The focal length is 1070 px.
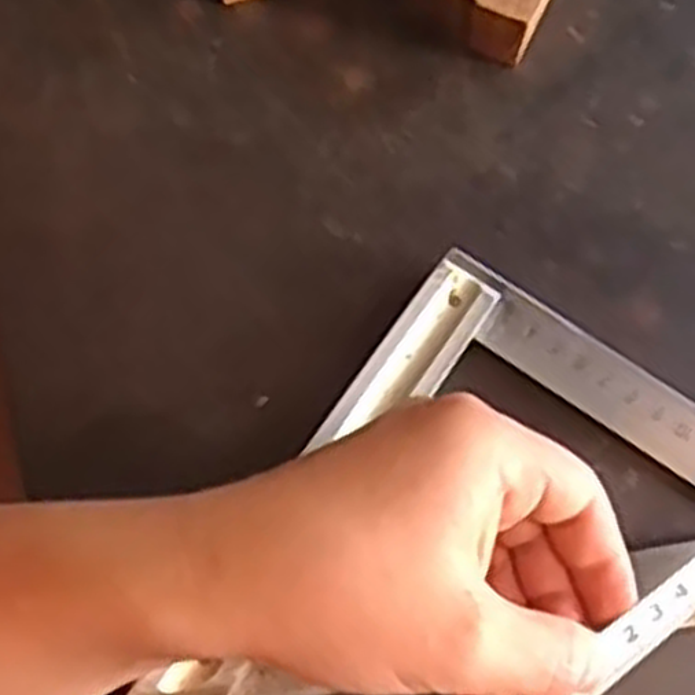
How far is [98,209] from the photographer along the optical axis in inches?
15.45

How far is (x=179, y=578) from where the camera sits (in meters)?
0.275

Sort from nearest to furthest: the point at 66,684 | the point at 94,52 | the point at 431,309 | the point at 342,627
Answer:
the point at 342,627, the point at 66,684, the point at 431,309, the point at 94,52

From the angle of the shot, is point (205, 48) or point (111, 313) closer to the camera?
point (111, 313)

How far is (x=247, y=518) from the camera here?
0.924 feet

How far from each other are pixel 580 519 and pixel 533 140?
6.28 inches

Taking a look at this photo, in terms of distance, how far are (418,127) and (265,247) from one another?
0.254ft

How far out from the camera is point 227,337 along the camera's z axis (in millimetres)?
375

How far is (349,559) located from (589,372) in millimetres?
138

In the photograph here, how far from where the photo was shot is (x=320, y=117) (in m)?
0.409

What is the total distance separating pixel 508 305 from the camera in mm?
375

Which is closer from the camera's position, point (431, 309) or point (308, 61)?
point (431, 309)

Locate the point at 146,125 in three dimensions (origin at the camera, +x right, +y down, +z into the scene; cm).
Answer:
(-7.7, -8.5, 40.3)

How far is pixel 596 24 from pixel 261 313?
187 mm

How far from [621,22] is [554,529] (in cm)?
22.7

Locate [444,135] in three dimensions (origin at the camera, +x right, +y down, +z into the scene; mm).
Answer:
(37, -81, 408)

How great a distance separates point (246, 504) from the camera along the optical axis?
286mm

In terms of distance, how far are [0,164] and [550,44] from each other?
221 mm

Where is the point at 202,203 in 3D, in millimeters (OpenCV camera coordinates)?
(-53, -53, 392)

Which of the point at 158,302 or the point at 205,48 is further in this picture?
the point at 205,48

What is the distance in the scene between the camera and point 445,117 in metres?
0.411

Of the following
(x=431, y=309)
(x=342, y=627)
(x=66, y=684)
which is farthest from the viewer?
(x=431, y=309)

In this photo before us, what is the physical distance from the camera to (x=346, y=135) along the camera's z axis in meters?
0.406
